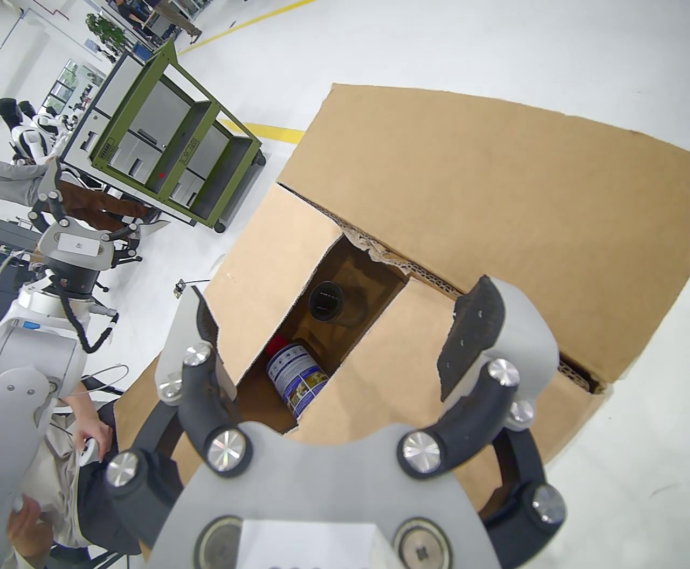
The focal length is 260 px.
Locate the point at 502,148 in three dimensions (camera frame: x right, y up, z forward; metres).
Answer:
(0.105, 0.078, 0.149)

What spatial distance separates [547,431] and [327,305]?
0.25m

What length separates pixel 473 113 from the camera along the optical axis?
0.16 meters

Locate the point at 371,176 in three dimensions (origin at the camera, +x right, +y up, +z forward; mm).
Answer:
(32, 81, 207)

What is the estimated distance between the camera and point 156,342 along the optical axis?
5.940 feet

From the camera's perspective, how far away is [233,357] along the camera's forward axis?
0.27 metres

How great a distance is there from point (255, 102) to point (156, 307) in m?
1.88

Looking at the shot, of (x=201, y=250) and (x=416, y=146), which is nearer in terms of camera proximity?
(x=416, y=146)

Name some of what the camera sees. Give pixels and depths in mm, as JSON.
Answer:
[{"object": "green cart", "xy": [162, 145], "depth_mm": 1510}, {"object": "dark cylinder", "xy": [326, 302], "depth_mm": 332}]

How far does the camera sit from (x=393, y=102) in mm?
206

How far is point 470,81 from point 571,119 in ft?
4.26

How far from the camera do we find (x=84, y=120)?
4.140 ft

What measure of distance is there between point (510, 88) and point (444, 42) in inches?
20.61

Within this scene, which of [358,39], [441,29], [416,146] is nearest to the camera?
[416,146]

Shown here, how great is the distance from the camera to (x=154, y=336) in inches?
72.80

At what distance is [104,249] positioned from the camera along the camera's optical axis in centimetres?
31.2

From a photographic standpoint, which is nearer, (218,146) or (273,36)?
(218,146)

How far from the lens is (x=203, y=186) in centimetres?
185.6
